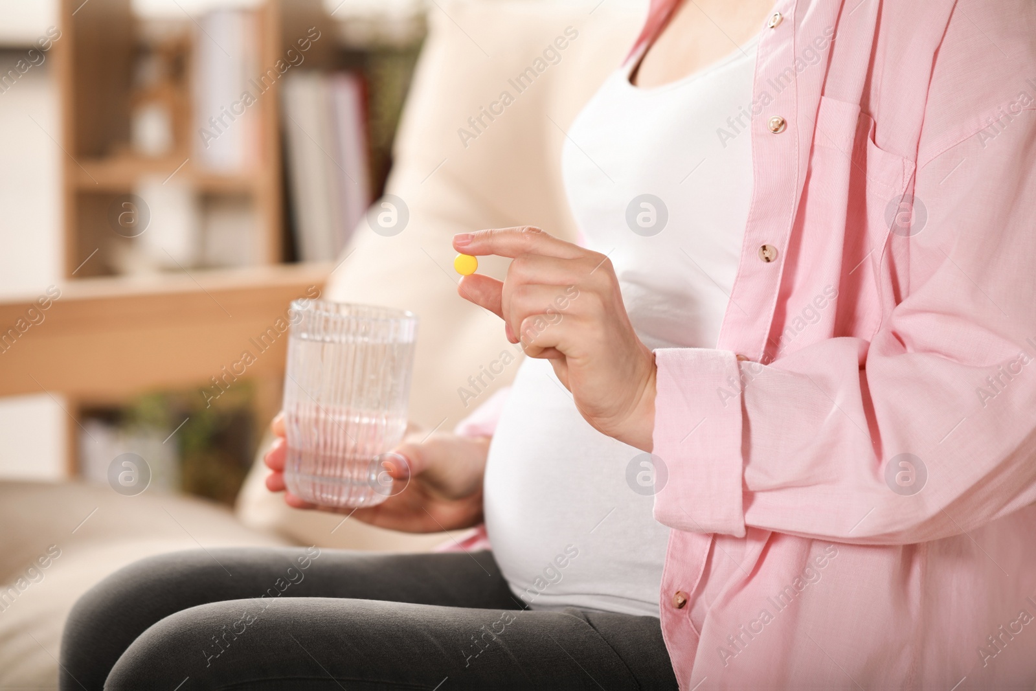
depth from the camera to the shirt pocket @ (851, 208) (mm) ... 790
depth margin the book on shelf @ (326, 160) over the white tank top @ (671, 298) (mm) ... 864
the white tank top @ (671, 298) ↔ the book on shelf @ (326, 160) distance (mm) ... 950
